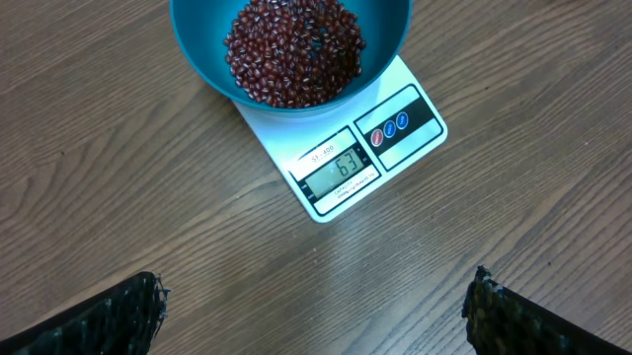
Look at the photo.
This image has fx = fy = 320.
Gripper-to-round deep-blue bowl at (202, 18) alignment offset, please. Answer in metres. Count right and down as positive. (-0.089, -0.075)
Relative to the gripper, is the white scale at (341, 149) on the left? True or false? false
